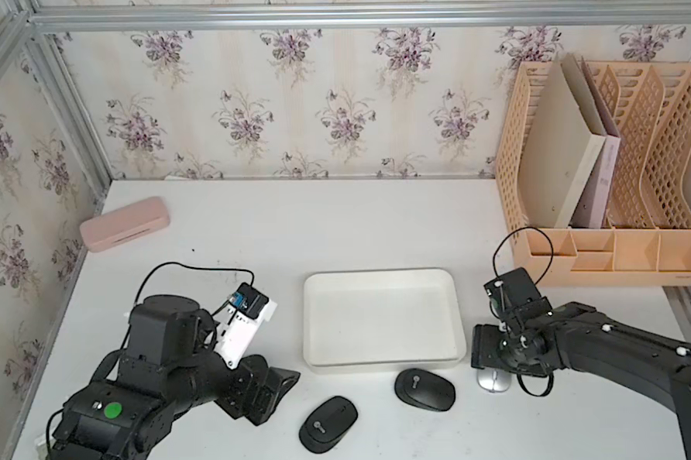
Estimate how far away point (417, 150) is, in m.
1.227
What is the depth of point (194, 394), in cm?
60.5
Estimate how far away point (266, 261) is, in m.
1.095
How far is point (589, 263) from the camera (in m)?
1.032
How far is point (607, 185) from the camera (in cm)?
94.4
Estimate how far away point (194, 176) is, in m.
1.259
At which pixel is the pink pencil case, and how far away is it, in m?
(112, 227), 1.115 m
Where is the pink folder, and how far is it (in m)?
(593, 211), 1.002 m
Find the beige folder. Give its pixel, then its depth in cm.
(562, 134), 100.3 cm
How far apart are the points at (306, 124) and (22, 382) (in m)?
0.698
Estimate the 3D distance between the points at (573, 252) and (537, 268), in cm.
6.8
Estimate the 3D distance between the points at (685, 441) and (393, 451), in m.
0.461
